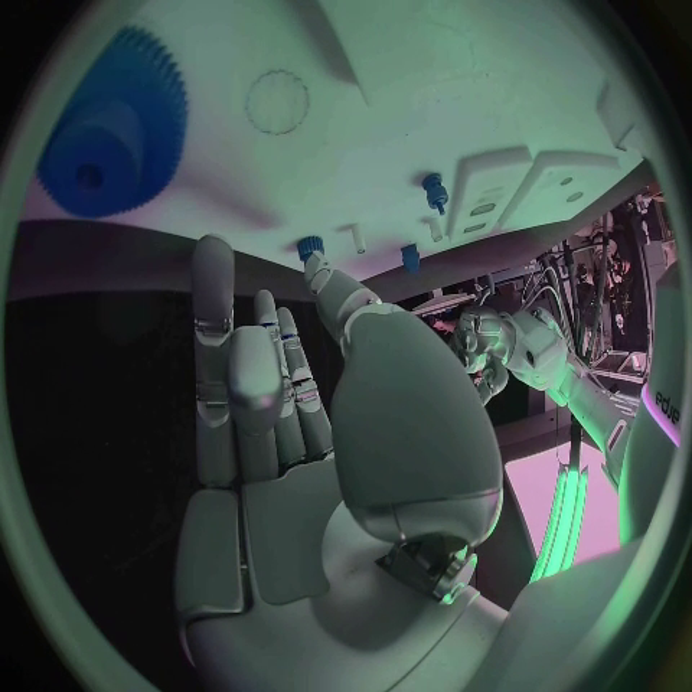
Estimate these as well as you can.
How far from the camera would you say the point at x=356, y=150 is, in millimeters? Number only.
79

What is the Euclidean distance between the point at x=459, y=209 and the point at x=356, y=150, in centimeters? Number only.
10.5

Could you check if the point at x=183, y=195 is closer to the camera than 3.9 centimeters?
no

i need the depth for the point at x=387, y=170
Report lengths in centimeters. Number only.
9.6

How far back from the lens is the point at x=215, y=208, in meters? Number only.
0.086

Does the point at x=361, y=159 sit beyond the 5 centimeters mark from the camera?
yes

